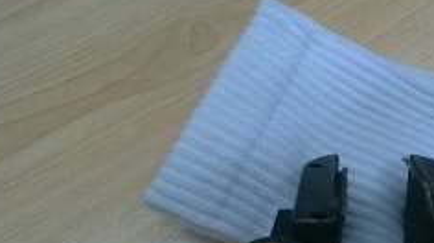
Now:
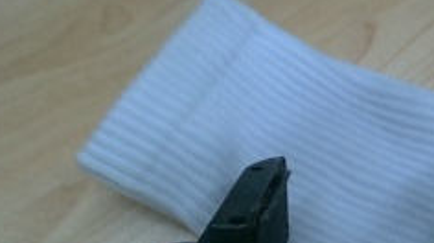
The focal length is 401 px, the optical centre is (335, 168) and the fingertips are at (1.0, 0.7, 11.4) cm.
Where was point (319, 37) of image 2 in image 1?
[420, 54]
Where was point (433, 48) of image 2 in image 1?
out of view
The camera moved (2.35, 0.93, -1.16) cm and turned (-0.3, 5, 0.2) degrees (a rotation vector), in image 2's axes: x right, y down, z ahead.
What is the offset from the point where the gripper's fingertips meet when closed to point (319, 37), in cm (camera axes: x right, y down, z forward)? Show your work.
In image 1: (420, 54)
Lens distortion: small
With the camera's turn undone = (420, 54) rotated by (0.3, -5, -0.2) degrees = (384, 53)
Shift in x = 384 − 319 = 65 px
Pixels from centre = 384 − 335 = 49 px
Depth = (focal length × move right − pixels from centre × move ahead) / shift = (401 × 2.35 − 49 × (-1.16)) / 65 = (942.35 − (-56.84)) / 65 = 999.19 / 65 = 15.4 cm
Right of the camera = (x − centre x) × depth / focal length = (319 − 335) × 15.4 / 401 = -0.6 cm
Down from the camera = (y − centre y) × depth / focal length = (37 − 168) × 15.4 / 401 = -5.0 cm
From the fingertips = (right, down, depth) − fingertips = (-0.6, -5.0, 15.4) − (1.0, 0.7, 11.4) = (-1.6, -5.7, 4.0) cm
If I closed now, would that point be between the fingertips? no
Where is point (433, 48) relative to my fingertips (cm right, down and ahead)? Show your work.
In image 1: out of view, so can't triangulate
Depth ≈ 15.4 cm
Right of the camera = (x − centre x) × depth / focal length = (433 − 335) × 15.4 / 401 = 3.8 cm
Down from the camera = (y − centre y) × depth / focal length = (48 − 168) × 15.4 / 401 = -4.6 cm
From the fingertips = (right, down, depth) − fingertips = (3.8, -4.6, 15.4) − (1.0, 0.7, 11.4) = (2.8, -5.3, 4.0) cm
If I closed now, would that point be between the fingertips? no
